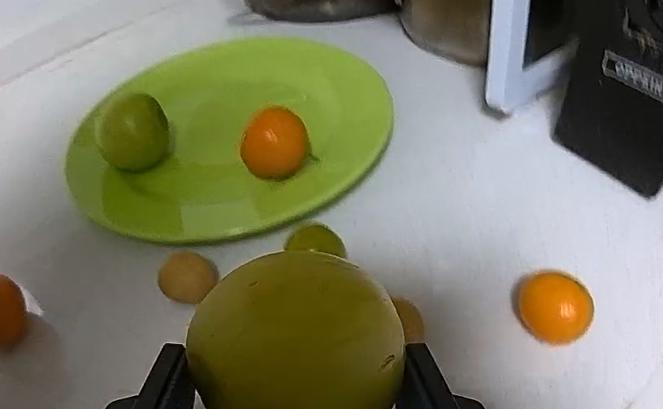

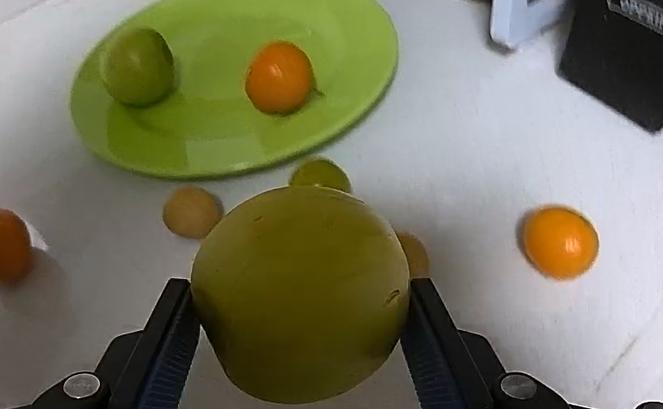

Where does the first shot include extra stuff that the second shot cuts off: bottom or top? top
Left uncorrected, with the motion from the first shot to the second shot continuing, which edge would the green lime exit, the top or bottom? top
